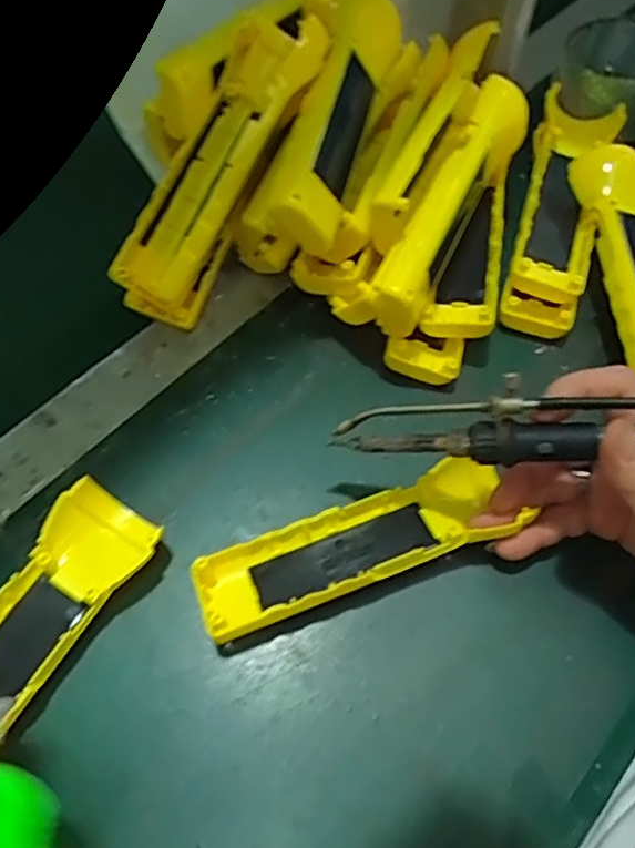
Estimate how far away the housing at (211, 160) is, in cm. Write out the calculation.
Opposite edges: (309, 14), (159, 321)
Actual span ≈ 19.2 cm
Apparent span = √((309 - 159)² + (321 - 14)²) = 342 px
Focal length ≈ 670 px
Depth = focal length · actual span / apparent span = 670 · 19.2 / 342 = 37.6 cm
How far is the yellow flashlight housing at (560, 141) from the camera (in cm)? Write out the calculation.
Opposite edges: (560, 84), (502, 325)
Actual span ≈ 16.1 cm
Apparent span = √((560 - 502)² + (325 - 84)²) = 248 px
Depth = focal length · actual span / apparent span = 670 · 16.1 / 248 = 43.5 cm
